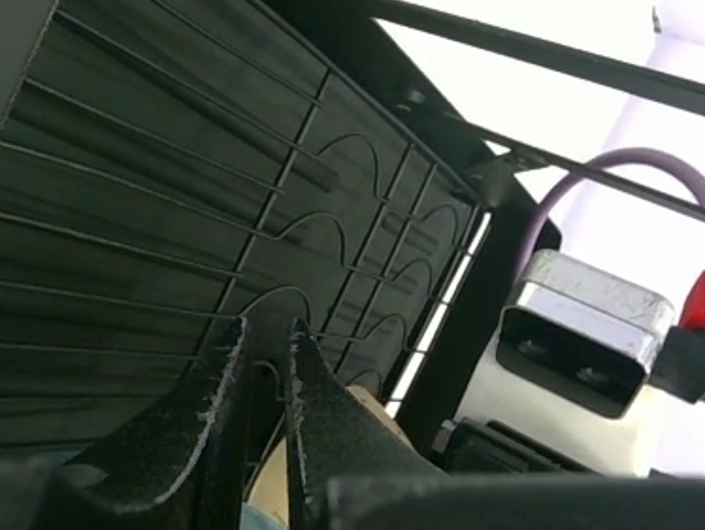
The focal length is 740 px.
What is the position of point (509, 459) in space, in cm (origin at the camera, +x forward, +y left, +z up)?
(22.7, -4.7, -5.9)

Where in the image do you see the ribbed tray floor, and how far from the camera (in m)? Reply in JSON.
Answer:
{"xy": [121, 163], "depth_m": 0.225}

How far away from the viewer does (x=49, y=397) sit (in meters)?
0.251

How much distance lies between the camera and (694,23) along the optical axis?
2.808 feet

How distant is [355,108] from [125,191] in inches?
4.51

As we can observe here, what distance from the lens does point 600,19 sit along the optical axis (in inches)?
26.18

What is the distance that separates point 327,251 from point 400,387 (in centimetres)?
19.1

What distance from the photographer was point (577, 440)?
0.230m

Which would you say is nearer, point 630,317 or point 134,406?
point 134,406

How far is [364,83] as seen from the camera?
28.7 cm

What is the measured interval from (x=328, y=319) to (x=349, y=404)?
27.8 cm

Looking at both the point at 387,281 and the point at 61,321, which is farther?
the point at 387,281

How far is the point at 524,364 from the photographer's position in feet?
0.760

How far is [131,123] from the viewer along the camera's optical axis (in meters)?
0.223

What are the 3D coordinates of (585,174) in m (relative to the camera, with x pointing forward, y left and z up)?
(0.257, -0.080, 0.031)

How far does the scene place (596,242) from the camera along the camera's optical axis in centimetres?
89.2

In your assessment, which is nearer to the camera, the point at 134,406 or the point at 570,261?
the point at 134,406

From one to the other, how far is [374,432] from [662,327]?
14.5 centimetres
